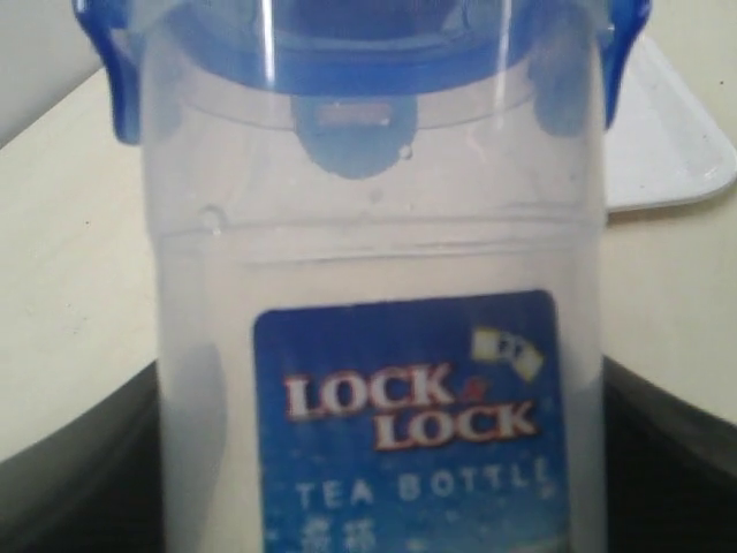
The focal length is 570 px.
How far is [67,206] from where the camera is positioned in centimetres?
35.9

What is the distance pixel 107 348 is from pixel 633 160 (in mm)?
258

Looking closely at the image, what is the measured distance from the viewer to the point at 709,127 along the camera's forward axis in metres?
0.279

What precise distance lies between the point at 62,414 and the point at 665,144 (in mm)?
294

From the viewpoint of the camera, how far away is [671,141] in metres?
0.279

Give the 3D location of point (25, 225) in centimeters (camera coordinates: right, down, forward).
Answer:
(-20.9, -1.6, 35.2)

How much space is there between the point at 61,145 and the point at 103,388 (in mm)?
270

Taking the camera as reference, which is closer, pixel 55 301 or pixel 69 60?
pixel 55 301

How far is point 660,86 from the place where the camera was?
0.314m

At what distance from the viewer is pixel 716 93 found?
304mm

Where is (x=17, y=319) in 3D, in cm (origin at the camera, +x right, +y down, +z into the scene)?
(-17.1, 3.4, 28.1)

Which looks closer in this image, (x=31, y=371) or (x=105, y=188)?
(x=31, y=371)

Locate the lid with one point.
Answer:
(347, 47)

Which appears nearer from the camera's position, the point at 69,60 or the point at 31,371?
the point at 31,371

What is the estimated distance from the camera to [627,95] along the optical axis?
1.043 feet

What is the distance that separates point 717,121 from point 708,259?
103 millimetres

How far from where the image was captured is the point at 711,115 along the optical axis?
290 mm

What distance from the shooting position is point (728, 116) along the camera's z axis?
0.287 meters

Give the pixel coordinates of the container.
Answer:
(380, 255)
